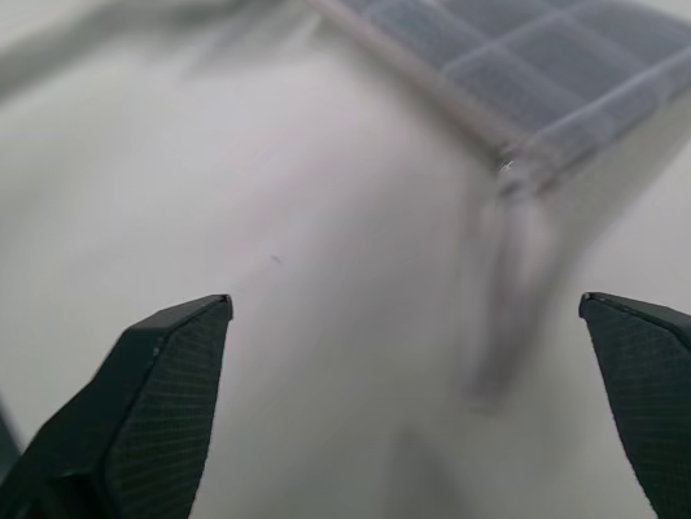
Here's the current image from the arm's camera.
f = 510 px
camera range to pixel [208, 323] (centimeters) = 8.9
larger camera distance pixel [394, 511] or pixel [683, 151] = pixel [683, 151]
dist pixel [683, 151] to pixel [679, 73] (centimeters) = 4.0
